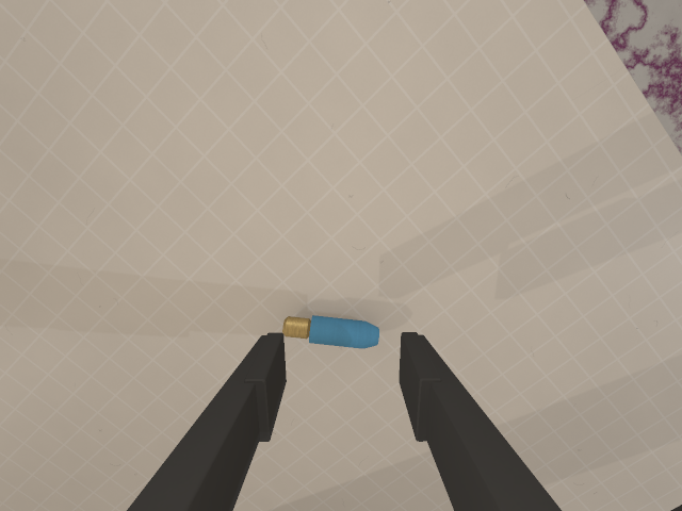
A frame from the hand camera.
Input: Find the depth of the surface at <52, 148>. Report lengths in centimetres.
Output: 14.0
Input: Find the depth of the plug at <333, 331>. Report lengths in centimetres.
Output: 14.6
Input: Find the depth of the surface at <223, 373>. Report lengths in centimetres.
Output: 16.7
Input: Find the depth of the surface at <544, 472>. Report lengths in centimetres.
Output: 18.1
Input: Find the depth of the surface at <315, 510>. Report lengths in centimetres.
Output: 19.1
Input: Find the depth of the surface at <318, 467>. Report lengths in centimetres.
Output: 18.2
